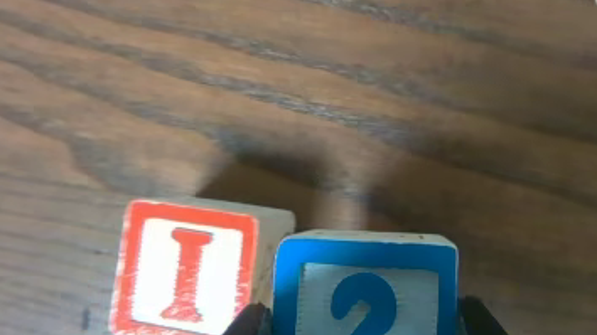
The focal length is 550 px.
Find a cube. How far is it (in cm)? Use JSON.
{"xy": [366, 283], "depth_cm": 8.5}
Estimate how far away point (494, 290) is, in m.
0.133
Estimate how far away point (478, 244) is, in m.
0.134
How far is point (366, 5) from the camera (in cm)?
14.5
